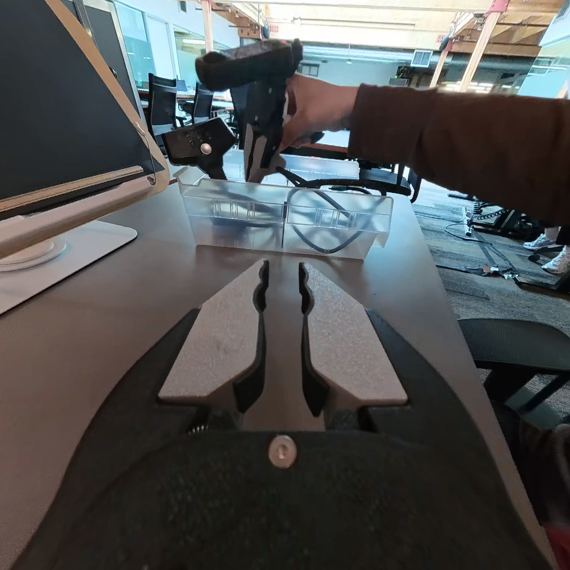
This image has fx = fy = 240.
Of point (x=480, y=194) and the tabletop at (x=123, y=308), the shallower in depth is the tabletop at (x=123, y=308).
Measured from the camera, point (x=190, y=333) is 8 cm away.
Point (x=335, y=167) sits 48 cm from the camera.
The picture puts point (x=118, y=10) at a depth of 466 cm.
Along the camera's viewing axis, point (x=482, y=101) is 28 cm out.
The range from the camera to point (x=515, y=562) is 4 cm.
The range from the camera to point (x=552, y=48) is 424 cm.
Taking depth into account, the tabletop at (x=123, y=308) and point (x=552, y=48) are 761 cm apart.
